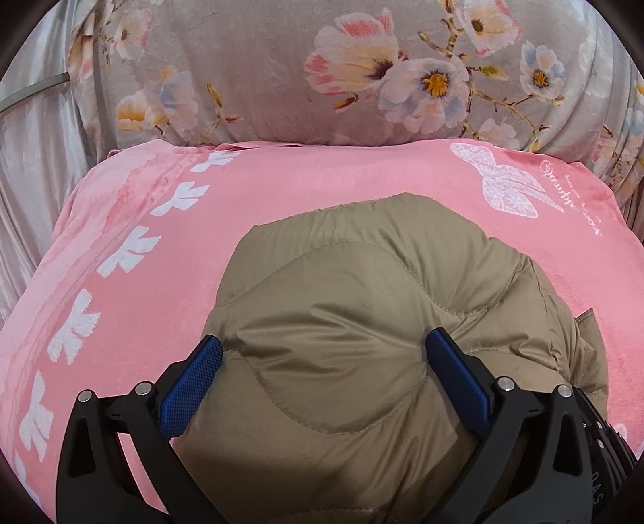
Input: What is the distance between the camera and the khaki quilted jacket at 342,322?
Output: 9.7 cm
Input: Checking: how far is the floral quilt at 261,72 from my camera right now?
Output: 37.0 cm
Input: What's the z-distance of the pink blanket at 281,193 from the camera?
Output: 35.5 cm
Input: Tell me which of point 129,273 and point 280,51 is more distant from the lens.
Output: Point 280,51
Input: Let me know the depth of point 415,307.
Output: 10.4 cm
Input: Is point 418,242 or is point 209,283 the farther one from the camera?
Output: Point 209,283
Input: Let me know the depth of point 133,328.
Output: 19.2 cm
